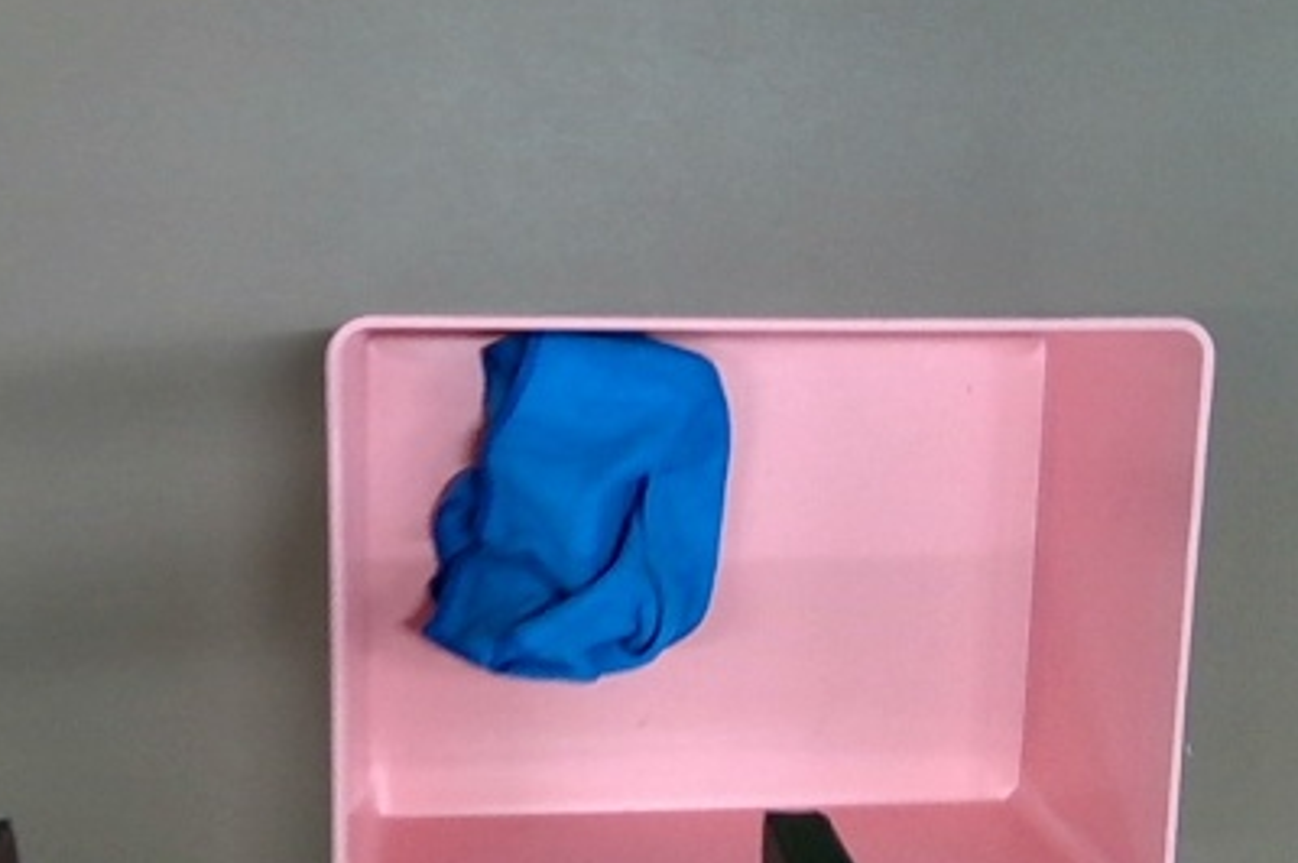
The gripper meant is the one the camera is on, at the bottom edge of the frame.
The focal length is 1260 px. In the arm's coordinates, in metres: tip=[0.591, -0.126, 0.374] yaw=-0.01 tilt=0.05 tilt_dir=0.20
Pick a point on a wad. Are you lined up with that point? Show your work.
Wad: at (579, 507)
Spot straight below the gripper: (399, 427)
Offset right in the picture ≈ 0.071 m
Offset up in the picture ≈ -0.027 m
Picture right, in the arm's axes = (cos(yaw), sin(yaw)) = (cos(-0.01), sin(-0.01)) = (1.000, -0.010)
Picture up, in the arm's axes = (-sin(yaw), cos(yaw)) = (0.010, 1.000)
Move = offset right × picture right + offset up × picture up = 0.071 × (1.000, -0.010) + (-0.027) × (0.010, 1.000) = (0.071, -0.028) m
Target = tip + move = (0.591, -0.126) + (0.071, -0.028) = (0.662, -0.154) m
Distance to move = √(0.071² + (-0.028)²) = 0.076 m
Lined up (within 0.02 m)? 0.076 ≥ 0.02, so no
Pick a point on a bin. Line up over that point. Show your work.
Bin: at (1101, 572)
Spot straight below the gripper: (399, 427)
Offset right in the picture ≈ 0.290 m
Offset up in the picture ≈ -0.060 m
Picture right, in the arm's axes = (cos(yaw), sin(yaw)) = (cos(-0.01), sin(-0.01)) = (1.000, -0.010)
Picture up, in the arm's axes = (-sin(yaw), cos(yaw)) = (0.010, 1.000)
Move = offset right × picture right + offset up × picture up = 0.290 × (1.000, -0.010) + (-0.060) × (0.010, 1.000) = (0.289, -0.063) m
Target = tip + move = (0.591, -0.126) + (0.289, -0.063) = (0.880, -0.189) m
Distance to move = √(0.289² + (-0.063)²) = 0.296 m
Already lined up (within 0.02 m)? 0.296 ≥ 0.02, so no
